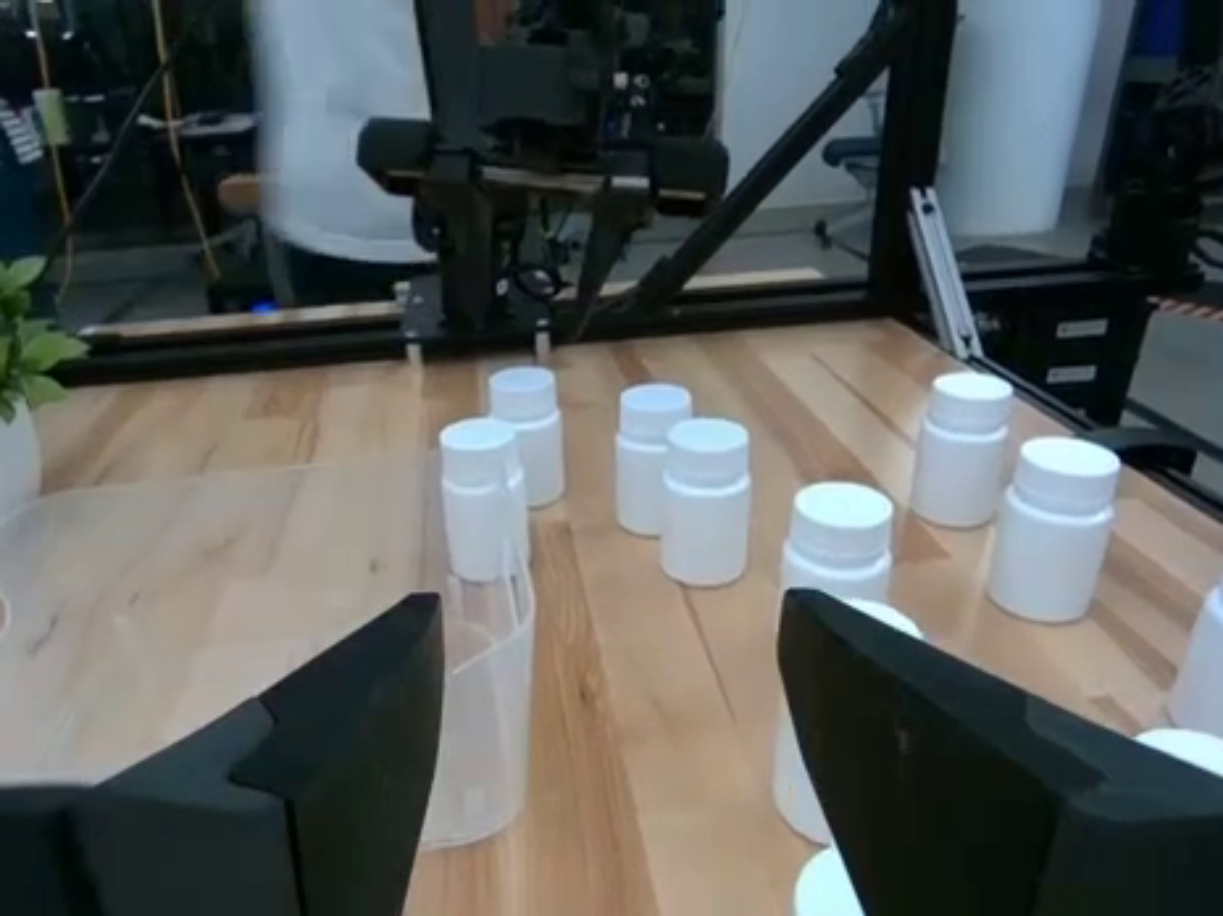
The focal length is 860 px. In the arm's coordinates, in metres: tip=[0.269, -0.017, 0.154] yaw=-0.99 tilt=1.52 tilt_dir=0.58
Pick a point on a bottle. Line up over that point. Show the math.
Bottle: at (1058, 498)
Spot straight below the gripper: below the image
Error right in the image ≈ 0.189 m
Error up in the image ≈ 0.213 m
Image right, in the arm's axes = (cos(yaw), sin(yaw)) = (cos(-0.99), sin(-0.99)) = (0.549, -0.836)
Image up, in the arm's axes = (-sin(yaw), cos(yaw)) = (0.836, 0.549)
Move = error right * image right + error up * image up = 0.189 * (0.549, -0.836) + 0.213 * (0.836, 0.549) = (0.282, -0.041) m
Target = tip + move = (0.269, -0.017) + (0.282, -0.041) = (0.551, -0.058) m
Length of the move = sqrt(0.282^2 + (-0.041)^2) = 0.285 m
Lined up before the move (within 0.02 m)? 0.285 >= 0.02, so no
